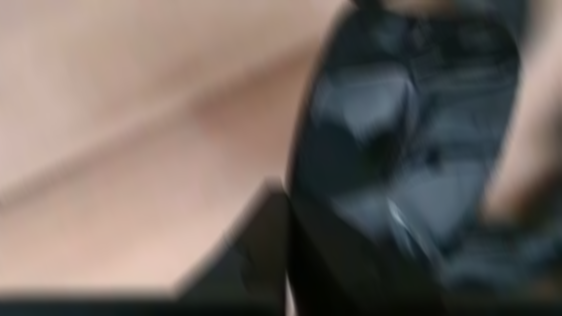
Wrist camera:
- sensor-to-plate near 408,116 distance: 129 mm
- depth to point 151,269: 181 mm
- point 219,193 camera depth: 178 mm
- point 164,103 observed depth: 154 mm
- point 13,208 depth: 148 mm
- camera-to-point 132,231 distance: 170 mm
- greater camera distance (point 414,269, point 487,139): Point 487,139
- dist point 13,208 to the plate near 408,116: 134 mm
